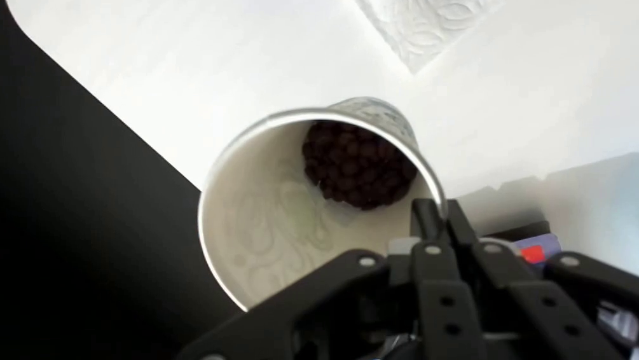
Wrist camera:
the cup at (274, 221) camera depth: 21 cm
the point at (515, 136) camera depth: 35 cm
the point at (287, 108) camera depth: 37 cm
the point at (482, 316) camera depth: 12 cm
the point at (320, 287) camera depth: 11 cm
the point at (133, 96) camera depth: 39 cm
